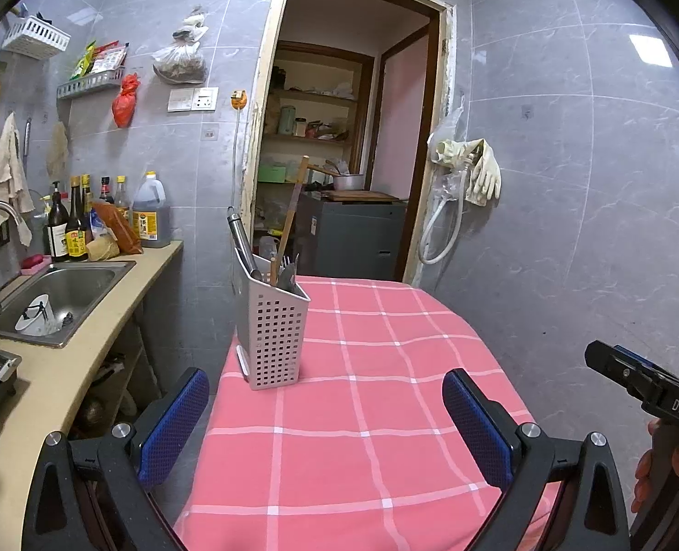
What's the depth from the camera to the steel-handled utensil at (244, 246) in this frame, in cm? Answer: 36.8 cm
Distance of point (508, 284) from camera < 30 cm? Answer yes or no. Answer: no
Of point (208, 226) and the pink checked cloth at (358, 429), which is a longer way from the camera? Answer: point (208, 226)
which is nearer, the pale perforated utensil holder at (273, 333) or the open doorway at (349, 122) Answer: the pale perforated utensil holder
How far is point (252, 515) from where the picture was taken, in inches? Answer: 6.6 in
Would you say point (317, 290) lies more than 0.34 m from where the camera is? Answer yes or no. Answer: yes
